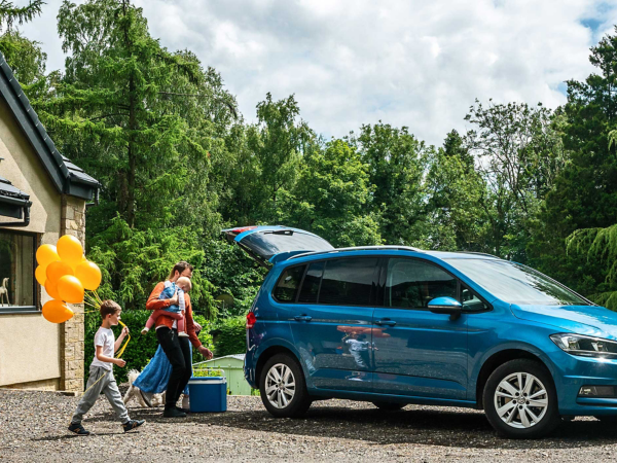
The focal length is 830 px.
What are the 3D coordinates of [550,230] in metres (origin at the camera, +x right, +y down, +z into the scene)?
(11.26, -0.02, 38.70)

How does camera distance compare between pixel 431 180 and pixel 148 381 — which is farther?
pixel 431 180

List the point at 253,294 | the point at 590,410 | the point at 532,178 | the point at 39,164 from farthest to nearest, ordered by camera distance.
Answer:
1. the point at 532,178
2. the point at 253,294
3. the point at 39,164
4. the point at 590,410

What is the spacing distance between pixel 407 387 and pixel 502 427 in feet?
3.88

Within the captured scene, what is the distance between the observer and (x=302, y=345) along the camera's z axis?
969 cm

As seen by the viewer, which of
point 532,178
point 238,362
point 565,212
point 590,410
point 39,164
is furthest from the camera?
point 532,178

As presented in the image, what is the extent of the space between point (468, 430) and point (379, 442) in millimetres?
1211

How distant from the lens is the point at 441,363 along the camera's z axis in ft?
27.9

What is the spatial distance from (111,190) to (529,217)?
98.4 feet

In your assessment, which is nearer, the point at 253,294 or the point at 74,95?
the point at 74,95

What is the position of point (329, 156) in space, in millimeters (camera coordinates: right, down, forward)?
(1287, -4562, 50655)

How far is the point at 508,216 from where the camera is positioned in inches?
2161

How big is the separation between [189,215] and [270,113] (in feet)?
53.0

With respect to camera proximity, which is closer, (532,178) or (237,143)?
(237,143)

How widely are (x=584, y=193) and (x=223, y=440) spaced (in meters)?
30.8

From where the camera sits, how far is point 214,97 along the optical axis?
146 feet

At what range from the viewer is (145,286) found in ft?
99.7

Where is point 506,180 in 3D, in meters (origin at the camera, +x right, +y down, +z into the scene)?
(13.25, -3.41, 55.65)

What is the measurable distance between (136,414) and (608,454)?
19.2 feet

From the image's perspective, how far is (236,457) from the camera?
7.16 meters

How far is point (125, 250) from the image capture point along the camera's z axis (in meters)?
30.1

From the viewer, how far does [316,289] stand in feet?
32.5

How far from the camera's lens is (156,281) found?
98.4 ft
